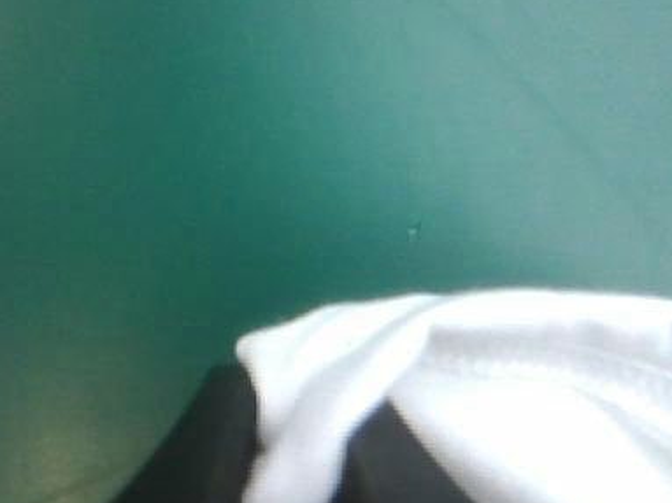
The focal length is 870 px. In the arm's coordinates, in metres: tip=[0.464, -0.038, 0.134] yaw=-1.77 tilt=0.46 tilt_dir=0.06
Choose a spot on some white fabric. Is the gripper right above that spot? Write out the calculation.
White fabric: pixel (671, 460)
Spot straight below the gripper: (299, 426)
Error right in the picture ≈ 0.058 m
Error up in the picture ≈ -0.012 m
Picture right, in the arm's axes = (cos(yaw), sin(yaw)) = (cos(-1.77), sin(-1.77)) = (-0.198, -0.980)
Picture up, in the arm's axes = (-sin(yaw), cos(yaw)) = (0.980, -0.198)
Move = error right × picture right + error up × picture up = 0.058 × (-0.198, -0.980) + (-0.012) × (0.980, -0.198) = (-0.023, -0.054) m
Target = tip + move = (0.464, -0.038) + (-0.023, -0.054) = (0.441, -0.092) m
Length of the move = √((-0.023)² + (-0.054)²) = 0.059 m
Lined up (within 0.02 m)? 0.059 ≥ 0.02, so no
